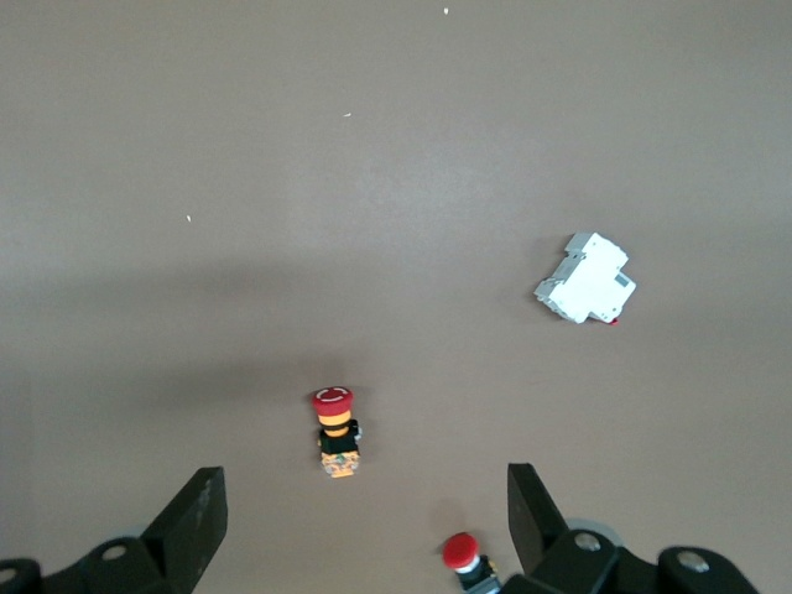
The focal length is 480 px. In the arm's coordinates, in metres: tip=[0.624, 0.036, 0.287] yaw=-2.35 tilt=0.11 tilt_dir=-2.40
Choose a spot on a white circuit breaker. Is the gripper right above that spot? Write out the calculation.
White circuit breaker: at (587, 287)
Where the gripper would land: (350, 325)
Error right in the image ~ 0.216 m
Error up in the image ~ 0.035 m
Image right, in the arm's axes = (cos(yaw), sin(yaw)) = (cos(-2.35), sin(-2.35)) = (-0.703, -0.711)
Image up, in the arm's axes = (-sin(yaw), cos(yaw)) = (0.711, -0.703)
Move = error right * image right + error up * image up = 0.216 * (-0.703, -0.711) + 0.035 * (0.711, -0.703) = (-0.127, -0.178) m
Target = tip + move = (0.624, 0.036) + (-0.127, -0.178) = (0.497, -0.142) m
Distance to move = sqrt((-0.127)**2 + (-0.178)**2) = 0.219 m
Lined up (within 0.02 m)? 0.219 >= 0.02, so no
